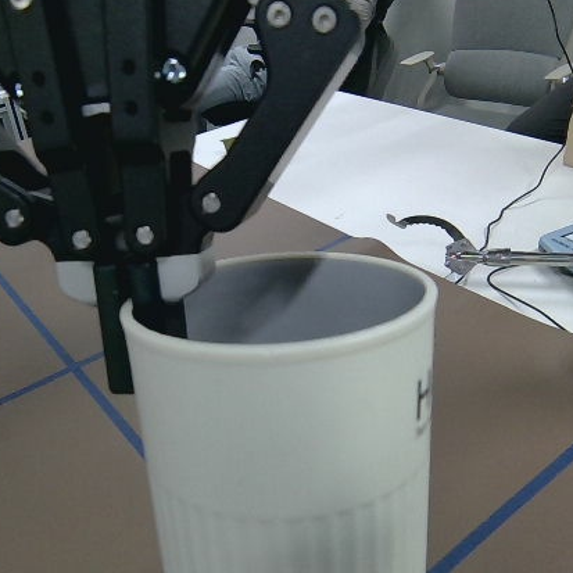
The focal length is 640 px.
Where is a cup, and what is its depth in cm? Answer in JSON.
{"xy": [287, 414], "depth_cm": 14.6}
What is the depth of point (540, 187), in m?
1.13
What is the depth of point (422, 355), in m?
0.16
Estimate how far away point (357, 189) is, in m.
1.21
